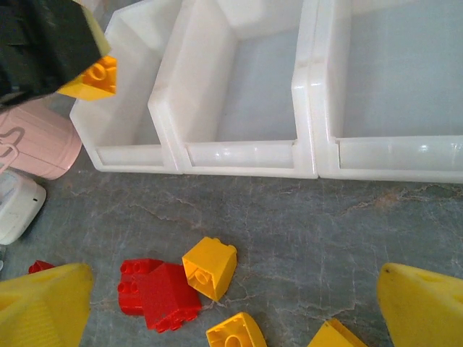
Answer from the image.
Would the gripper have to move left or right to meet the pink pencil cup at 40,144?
For the pink pencil cup at 40,144, it's left.
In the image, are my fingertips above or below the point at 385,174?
In the image, the fingertips are below the point at 385,174.
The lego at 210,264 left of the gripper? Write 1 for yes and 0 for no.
1
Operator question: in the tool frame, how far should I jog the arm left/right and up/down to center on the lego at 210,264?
The sideways and vertical offset from the gripper's axis to the lego at 210,264 is 1.9 cm to the left and 8.3 cm down.
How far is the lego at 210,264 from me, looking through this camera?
Approximately 21.2 cm.
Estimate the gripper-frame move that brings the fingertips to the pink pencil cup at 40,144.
It's 24.4 cm to the left, 5.1 cm down and 26.4 cm forward in the gripper's frame.
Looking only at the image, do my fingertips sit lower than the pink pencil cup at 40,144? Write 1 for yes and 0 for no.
1.
